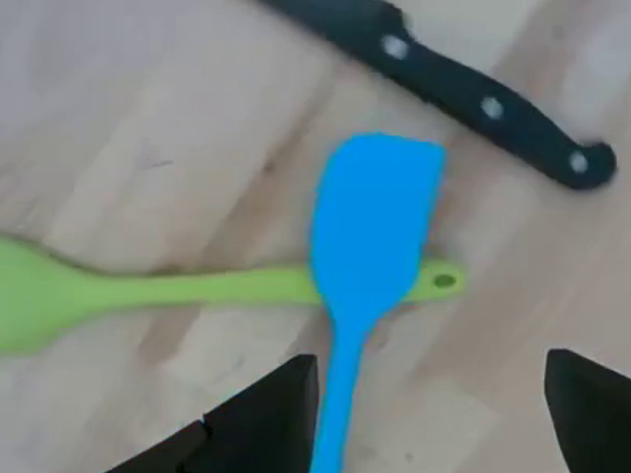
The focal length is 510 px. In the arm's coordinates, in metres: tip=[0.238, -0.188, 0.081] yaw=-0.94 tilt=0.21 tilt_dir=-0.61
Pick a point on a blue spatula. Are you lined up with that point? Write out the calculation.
Blue spatula: at (354, 306)
Going straight down, the gripper lands at: (370, 276)
Offset right in the picture ≈ -0.005 m
Offset up in the picture ≈ -0.012 m
Picture right, in the arm's axes = (cos(yaw), sin(yaw)) = (cos(-0.94), sin(-0.94)) = (0.590, -0.808)
Picture up, in the arm's axes = (-sin(yaw), cos(yaw)) = (0.808, 0.590)
Move = offset right × picture right + offset up × picture up = -0.005 × (0.590, -0.808) + (-0.012) × (0.808, 0.590) = (-0.013, -0.003) m
Target = tip + move = (0.238, -0.188) + (-0.013, -0.003) = (0.225, -0.191) m
Length of the move = √((-0.013)² + (-0.003)²) = 0.013 m
Lined up (within 0.02 m)? 0.013 < 0.02, so yes
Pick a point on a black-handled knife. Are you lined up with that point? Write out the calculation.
Black-handled knife: at (440, 85)
Going straight down, the gripper lands at: (370, 276)
Offset right in the picture ≈ 0.027 m
Offset up in the picture ≈ 0.064 m
Picture right, in the arm's axes = (cos(yaw), sin(yaw)) = (cos(-0.94), sin(-0.94)) = (0.590, -0.808)
Picture up, in the arm's axes = (-sin(yaw), cos(yaw)) = (0.808, 0.590)
Move = offset right × picture right + offset up × picture up = 0.027 × (0.590, -0.808) + 0.064 × (0.808, 0.590) = (0.068, 0.016) m
Target = tip + move = (0.238, -0.188) + (0.068, 0.016) = (0.306, -0.172) m
Length of the move = √(0.068² + 0.016²) = 0.070 m
Lined up (within 0.02 m)? 0.070 ≥ 0.02, so no
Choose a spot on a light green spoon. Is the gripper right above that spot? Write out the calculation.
Light green spoon: at (30, 294)
Going straight down, the gripper lands at: (370, 276)
Offset right in the picture ≈ -0.119 m
Offset up in the picture ≈ -0.006 m
Picture right, in the arm's axes = (cos(yaw), sin(yaw)) = (cos(-0.94), sin(-0.94)) = (0.590, -0.808)
Picture up, in the arm's axes = (-sin(yaw), cos(yaw)) = (0.808, 0.590)
Move = offset right × picture right + offset up × picture up = -0.119 × (0.590, -0.808) + (-0.006) × (0.808, 0.590) = (-0.075, 0.093) m
Target = tip + move = (0.238, -0.188) + (-0.075, 0.093) = (0.163, -0.095) m
Length of the move = √((-0.075)² + 0.093²) = 0.119 m
Lined up (within 0.02 m)? 0.119 ≥ 0.02, so no
